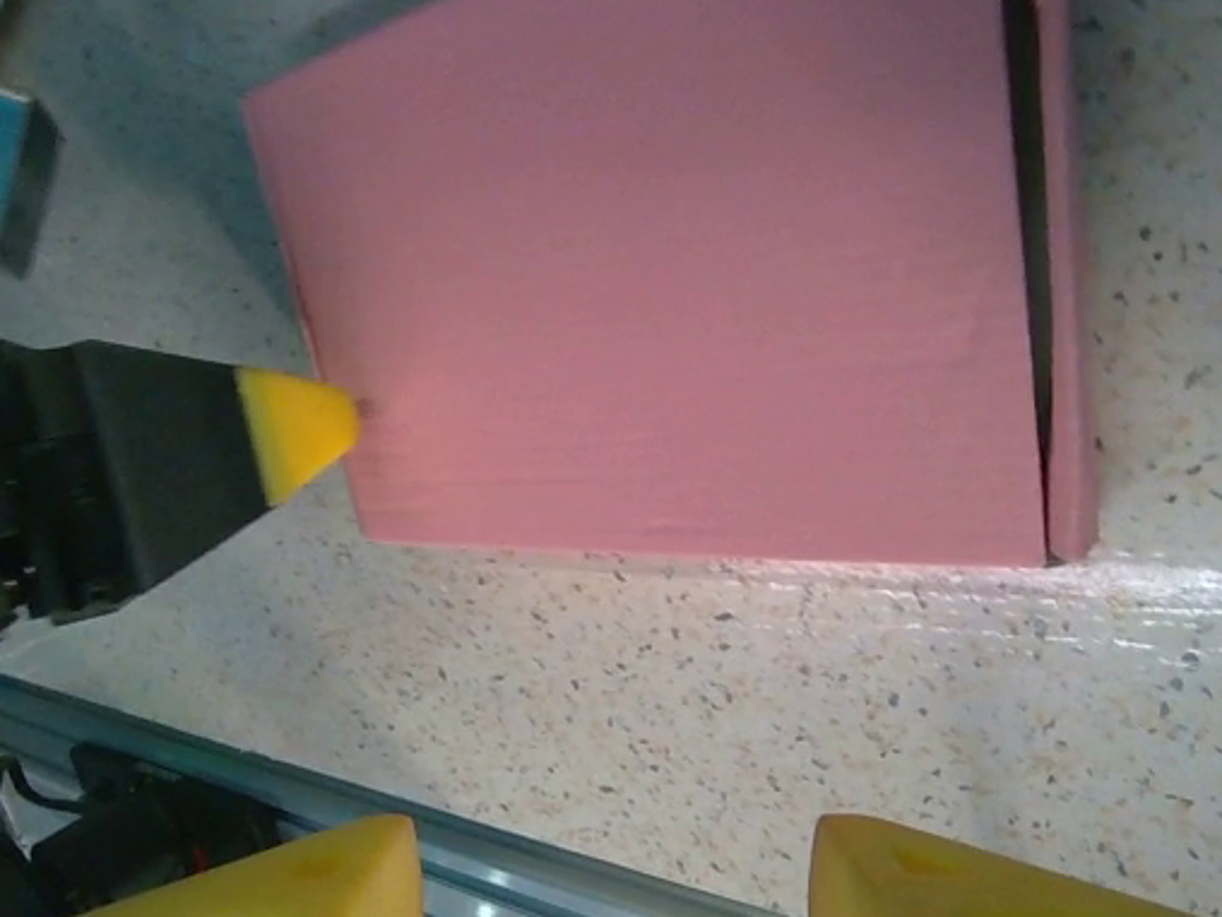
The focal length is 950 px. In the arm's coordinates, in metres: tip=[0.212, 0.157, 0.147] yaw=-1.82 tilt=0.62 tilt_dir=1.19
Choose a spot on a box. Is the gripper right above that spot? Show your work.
Box: at (669, 263)
Spot straight below the gripper: (951, 512)
Offset right in the image: about -0.061 m
Offset up in the image: about 0.042 m
Image right, in the arm's axes = (cos(yaw), sin(yaw)) = (cos(-1.82), sin(-1.82)) = (-0.247, -0.969)
Image up, in the arm's axes = (-sin(yaw), cos(yaw)) = (0.969, -0.247)
Move = offset right * image right + offset up * image up = -0.061 * (-0.247, -0.969) + 0.042 * (0.969, -0.247) = (0.056, 0.049) m
Goal = tip + move = (0.212, 0.157) + (0.056, 0.049) = (0.268, 0.206) m
Length of the move = sqrt(0.056^2 + 0.049^2) = 0.074 m
Lined up (within 0.02 m)? 0.074 >= 0.02, so no
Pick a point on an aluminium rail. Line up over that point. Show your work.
Aluminium rail: at (549, 889)
Spot straight below the gripper: (951, 512)
Offset right in the image: about -0.131 m
Offset up in the image: about -0.189 m
Image right, in the arm's axes = (cos(yaw), sin(yaw)) = (cos(-1.82), sin(-1.82)) = (-0.247, -0.969)
Image up, in the arm's axes = (-sin(yaw), cos(yaw)) = (0.969, -0.247)
Move = offset right * image right + offset up * image up = -0.131 * (-0.247, -0.969) + (-0.189) * (0.969, -0.247) = (-0.151, 0.174) m
Goal = tip + move = (0.212, 0.157) + (-0.151, 0.174) = (0.061, 0.331) m
Length of the move = sqrt((-0.151)^2 + 0.174^2) = 0.230 m
Already lined up (within 0.02 m)? 0.230 >= 0.02, so no
